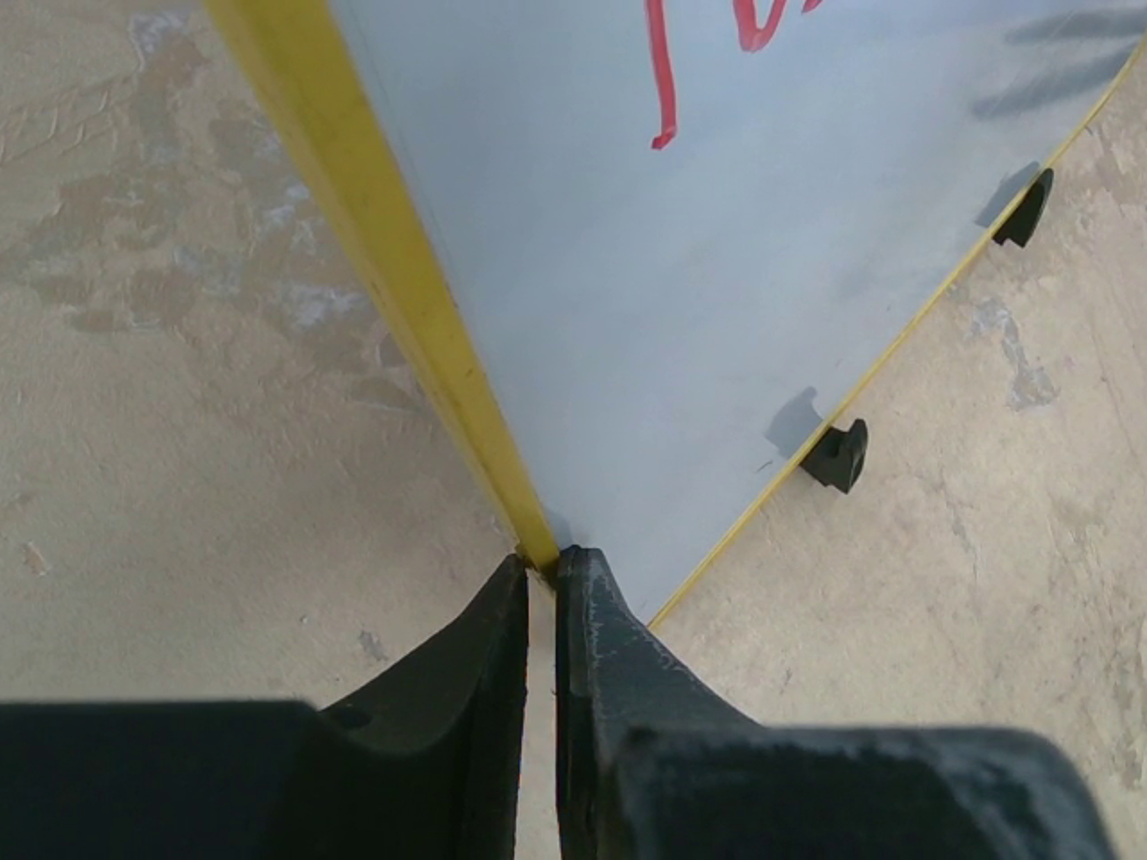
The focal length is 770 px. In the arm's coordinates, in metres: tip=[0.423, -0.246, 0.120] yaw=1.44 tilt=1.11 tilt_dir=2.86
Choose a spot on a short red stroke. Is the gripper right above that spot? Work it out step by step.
Short red stroke: at (751, 45)
Going straight down, the gripper lands at: (469, 588)
Offset right in the picture: about 0.003 m
Offset up in the picture: about 0.057 m
Picture right, in the arm's axes = (cos(yaw), sin(yaw)) = (cos(1.44), sin(1.44)) = (0.130, 0.991)
Picture up, in the arm's axes = (-sin(yaw), cos(yaw)) = (-0.991, 0.130)
Move = offset right * picture right + offset up * picture up = 0.003 * (0.130, 0.991) + 0.057 * (-0.991, 0.130) = (-0.056, 0.010) m
New position = tip + move = (0.423, -0.246) + (-0.056, 0.010) = (0.367, -0.236) m
Distance to move = sqrt((-0.056)^2 + 0.010^2) = 0.057 m
Lined up (within 0.02 m)? 0.057 >= 0.02, so no
